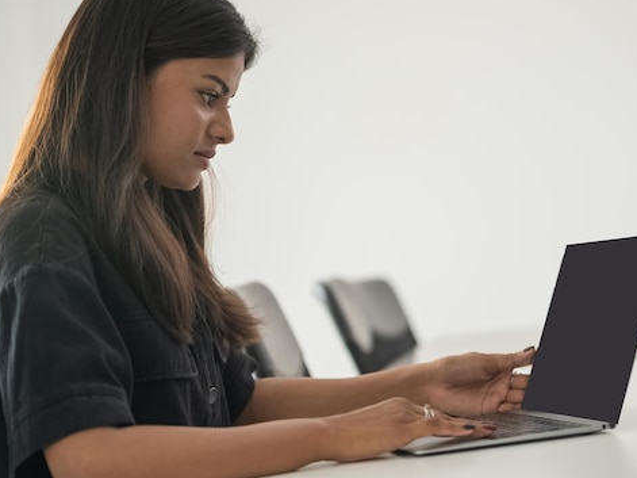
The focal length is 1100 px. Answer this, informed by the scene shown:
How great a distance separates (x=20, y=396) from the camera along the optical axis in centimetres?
110

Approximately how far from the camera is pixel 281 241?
5375mm

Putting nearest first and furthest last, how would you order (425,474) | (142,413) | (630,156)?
(425,474), (142,413), (630,156)

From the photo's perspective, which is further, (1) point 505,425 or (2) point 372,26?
(2) point 372,26

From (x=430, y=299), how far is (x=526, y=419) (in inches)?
158

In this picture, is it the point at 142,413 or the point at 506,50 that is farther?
the point at 506,50

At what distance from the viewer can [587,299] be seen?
1.37 meters

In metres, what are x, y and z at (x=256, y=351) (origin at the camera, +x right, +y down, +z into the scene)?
(-0.12, 0.21, 2.07)

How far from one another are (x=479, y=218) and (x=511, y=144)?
0.39 m

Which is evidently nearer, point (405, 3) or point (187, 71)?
point (187, 71)

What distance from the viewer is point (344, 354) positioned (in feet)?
17.6

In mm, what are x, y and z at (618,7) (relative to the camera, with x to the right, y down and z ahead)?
(1446, -1114, 5316)

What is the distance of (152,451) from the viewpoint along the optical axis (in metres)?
1.09

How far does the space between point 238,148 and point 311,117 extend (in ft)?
1.28

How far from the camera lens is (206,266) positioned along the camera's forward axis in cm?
162

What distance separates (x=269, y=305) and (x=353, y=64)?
10.7 ft

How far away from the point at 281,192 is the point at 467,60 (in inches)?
43.7

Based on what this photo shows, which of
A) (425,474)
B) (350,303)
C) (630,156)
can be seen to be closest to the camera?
(425,474)

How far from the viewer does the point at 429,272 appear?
5358 mm

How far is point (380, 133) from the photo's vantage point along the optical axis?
5423mm

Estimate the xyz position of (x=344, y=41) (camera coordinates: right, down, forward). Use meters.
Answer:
(0.13, -0.97, 5.42)

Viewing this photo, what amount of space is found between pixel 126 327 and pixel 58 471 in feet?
0.72

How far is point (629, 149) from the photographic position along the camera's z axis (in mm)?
5311
